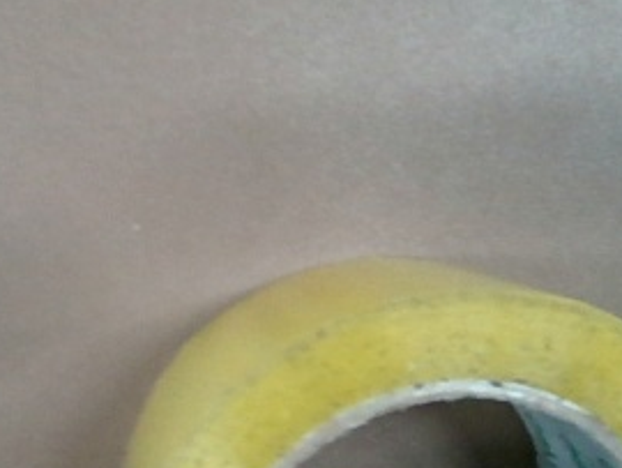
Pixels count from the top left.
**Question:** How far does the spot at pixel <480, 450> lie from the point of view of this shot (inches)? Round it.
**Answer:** around 8 inches

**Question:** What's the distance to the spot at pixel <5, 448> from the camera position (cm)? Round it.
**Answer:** around 17 centimetres

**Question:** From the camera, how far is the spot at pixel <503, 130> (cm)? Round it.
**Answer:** around 19 centimetres

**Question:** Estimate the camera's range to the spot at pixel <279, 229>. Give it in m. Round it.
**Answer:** around 0.18 metres

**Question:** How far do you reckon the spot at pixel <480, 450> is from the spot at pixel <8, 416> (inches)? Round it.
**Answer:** around 4 inches

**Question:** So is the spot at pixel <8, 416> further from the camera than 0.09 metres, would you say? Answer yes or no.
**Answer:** yes

